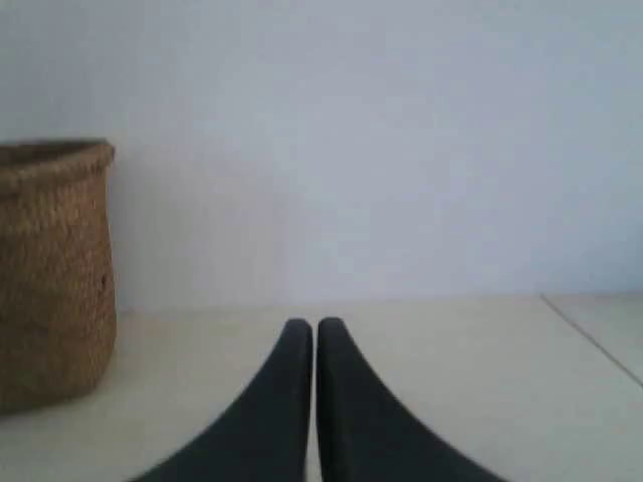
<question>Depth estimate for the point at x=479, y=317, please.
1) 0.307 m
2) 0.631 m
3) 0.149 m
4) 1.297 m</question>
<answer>2)</answer>
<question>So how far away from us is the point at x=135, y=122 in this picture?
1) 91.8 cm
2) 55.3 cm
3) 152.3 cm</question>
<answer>2)</answer>
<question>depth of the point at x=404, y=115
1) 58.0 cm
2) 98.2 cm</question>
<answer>1)</answer>
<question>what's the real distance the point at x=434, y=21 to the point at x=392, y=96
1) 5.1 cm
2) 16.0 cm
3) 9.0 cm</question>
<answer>3)</answer>
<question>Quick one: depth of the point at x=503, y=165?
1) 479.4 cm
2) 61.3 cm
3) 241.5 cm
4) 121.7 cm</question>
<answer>2)</answer>
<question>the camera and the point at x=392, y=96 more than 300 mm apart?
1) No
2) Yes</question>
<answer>2)</answer>
